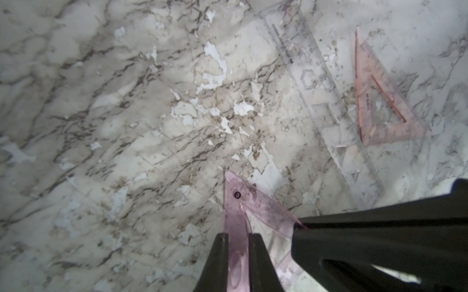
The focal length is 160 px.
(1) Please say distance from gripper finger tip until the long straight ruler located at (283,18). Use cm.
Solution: roughly 13.1 centimetres
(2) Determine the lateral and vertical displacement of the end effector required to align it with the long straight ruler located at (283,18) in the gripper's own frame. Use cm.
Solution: right 3.0 centimetres, up 11.0 centimetres
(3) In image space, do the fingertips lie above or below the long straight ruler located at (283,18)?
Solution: below
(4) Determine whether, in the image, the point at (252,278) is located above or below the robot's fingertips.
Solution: below
